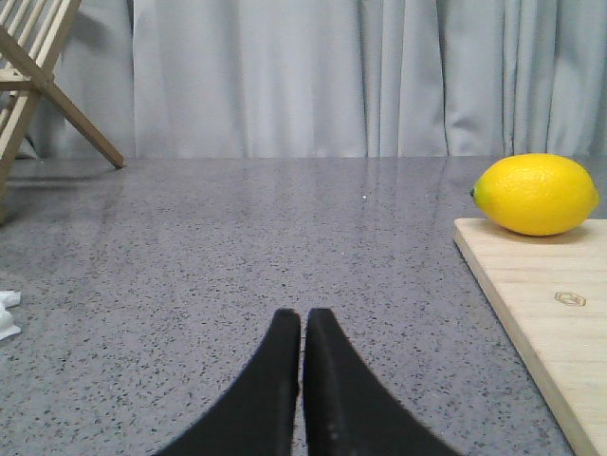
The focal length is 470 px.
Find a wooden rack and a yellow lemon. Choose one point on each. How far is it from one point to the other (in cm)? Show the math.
Wooden rack: pixel (32, 77), depth ~ 49.5 cm
Yellow lemon: pixel (536, 195), depth ~ 34.5 cm
Offset in the image plane ~ 47.2 cm
Depth offset = 49.5 - 34.5 = 15.0 cm
Distance = sqrt(offset in the image plane**2 + depth offset**2) = sqrt(47.2**2 + 15.0**2) = 49.5 cm
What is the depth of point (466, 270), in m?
0.362
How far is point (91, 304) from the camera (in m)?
0.329
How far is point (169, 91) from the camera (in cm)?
70.3
